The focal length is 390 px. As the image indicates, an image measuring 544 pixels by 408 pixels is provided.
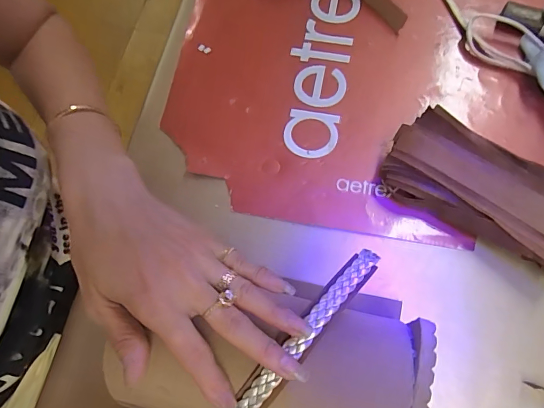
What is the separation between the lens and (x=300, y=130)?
1.357 ft

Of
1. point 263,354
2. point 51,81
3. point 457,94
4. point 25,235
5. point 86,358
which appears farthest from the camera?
point 457,94

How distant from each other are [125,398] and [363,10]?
45.0 centimetres

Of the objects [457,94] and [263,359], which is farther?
[457,94]

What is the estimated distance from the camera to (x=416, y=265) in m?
0.356

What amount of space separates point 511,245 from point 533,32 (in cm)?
24.6

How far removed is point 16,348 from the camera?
313mm

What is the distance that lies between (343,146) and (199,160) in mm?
147

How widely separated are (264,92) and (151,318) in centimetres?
28.7

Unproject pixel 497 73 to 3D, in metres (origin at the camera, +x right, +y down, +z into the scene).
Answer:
(0.241, -0.138, 0.419)

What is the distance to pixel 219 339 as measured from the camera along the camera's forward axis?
0.232m

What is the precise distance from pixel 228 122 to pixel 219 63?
0.079 meters

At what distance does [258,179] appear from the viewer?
0.395 meters

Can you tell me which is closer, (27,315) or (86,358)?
(27,315)

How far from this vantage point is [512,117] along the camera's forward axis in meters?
0.400

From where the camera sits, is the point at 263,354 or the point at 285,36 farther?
the point at 285,36

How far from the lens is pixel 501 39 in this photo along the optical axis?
43.8 centimetres

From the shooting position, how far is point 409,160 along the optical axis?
35.4 centimetres

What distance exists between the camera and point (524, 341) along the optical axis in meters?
0.328

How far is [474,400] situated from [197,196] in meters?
0.314

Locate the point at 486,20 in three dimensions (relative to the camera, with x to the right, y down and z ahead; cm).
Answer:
(23.3, -19.8, 43.1)

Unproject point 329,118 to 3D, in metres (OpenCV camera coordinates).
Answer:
(0.061, -0.089, 0.416)

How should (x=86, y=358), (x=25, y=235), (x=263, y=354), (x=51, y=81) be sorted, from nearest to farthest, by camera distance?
1. (x=263, y=354)
2. (x=25, y=235)
3. (x=51, y=81)
4. (x=86, y=358)
